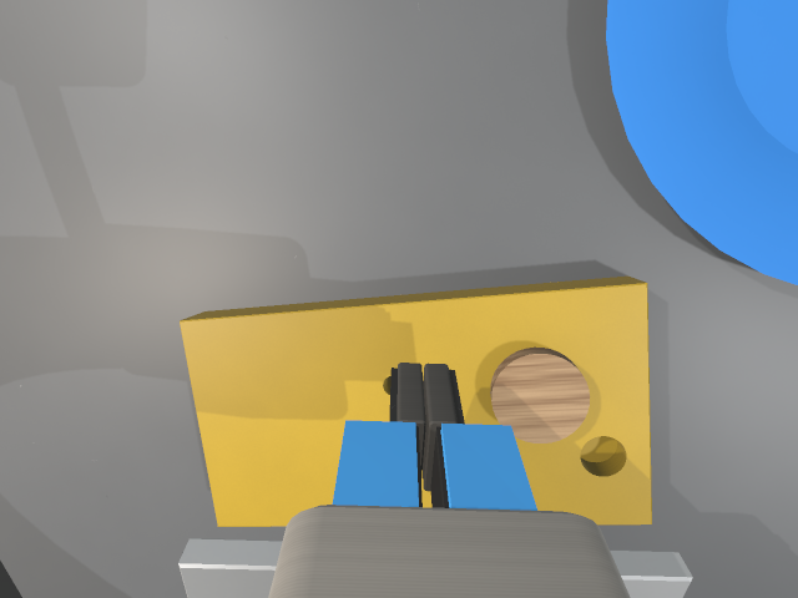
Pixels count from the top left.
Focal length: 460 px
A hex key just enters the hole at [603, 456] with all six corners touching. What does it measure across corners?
Approximately 17 mm

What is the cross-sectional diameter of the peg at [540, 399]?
Approximately 35 mm

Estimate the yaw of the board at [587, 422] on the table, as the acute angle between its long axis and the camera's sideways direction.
Approximately 6°

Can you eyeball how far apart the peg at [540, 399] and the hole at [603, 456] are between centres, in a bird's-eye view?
Approximately 36 mm

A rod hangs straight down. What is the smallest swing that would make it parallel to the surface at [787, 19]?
Approximately 90°

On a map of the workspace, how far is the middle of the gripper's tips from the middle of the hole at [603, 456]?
Approximately 75 mm

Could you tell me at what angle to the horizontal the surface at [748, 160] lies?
Approximately 21°

